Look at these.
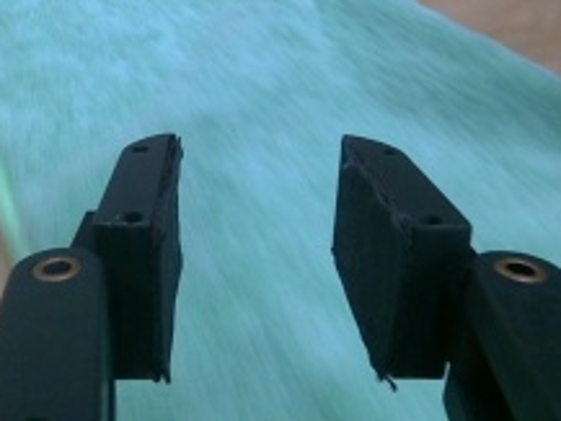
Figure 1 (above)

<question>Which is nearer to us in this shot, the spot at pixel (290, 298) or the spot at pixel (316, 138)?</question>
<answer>The spot at pixel (290, 298) is in front.</answer>
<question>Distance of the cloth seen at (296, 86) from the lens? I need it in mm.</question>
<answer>The cloth seen at (296, 86) sits about 242 mm away.</answer>
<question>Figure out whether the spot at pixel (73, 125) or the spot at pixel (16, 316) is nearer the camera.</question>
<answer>Pretty sure it's the spot at pixel (16, 316).</answer>
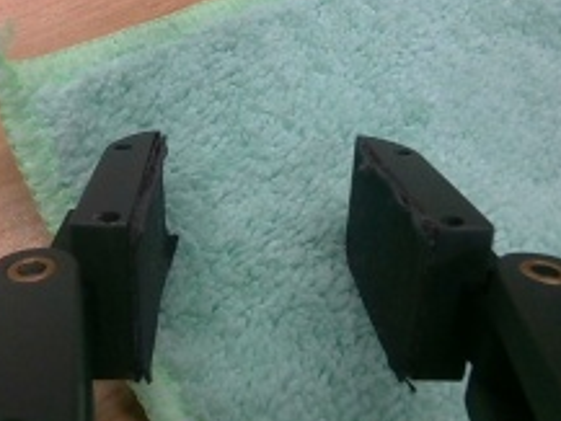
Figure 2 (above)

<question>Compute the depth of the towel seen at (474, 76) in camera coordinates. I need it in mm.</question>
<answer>It's about 136 mm away.</answer>
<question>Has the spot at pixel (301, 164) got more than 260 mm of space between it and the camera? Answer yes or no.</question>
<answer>no</answer>
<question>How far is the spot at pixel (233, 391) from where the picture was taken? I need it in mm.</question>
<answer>88 mm.</answer>
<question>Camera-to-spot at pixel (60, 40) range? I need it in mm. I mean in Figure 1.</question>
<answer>It's 225 mm away.</answer>
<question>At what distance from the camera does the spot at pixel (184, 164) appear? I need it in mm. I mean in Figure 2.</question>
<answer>104 mm or so.</answer>
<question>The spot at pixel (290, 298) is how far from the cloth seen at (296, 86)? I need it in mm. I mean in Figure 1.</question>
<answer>Straight line: 102 mm.</answer>
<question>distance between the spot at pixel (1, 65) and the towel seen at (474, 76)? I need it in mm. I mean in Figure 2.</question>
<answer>It's about 107 mm.</answer>
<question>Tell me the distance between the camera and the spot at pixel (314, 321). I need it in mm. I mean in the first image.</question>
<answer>Looks like 179 mm.</answer>
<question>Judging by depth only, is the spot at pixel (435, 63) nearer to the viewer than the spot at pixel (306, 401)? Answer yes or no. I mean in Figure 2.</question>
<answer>no</answer>
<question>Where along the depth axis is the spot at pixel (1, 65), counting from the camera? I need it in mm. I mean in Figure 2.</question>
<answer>About 112 mm from the camera.</answer>
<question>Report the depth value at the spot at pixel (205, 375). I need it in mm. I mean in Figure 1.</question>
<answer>160 mm or so.</answer>
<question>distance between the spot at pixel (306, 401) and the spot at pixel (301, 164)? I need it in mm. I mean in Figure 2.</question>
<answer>I get 44 mm.</answer>
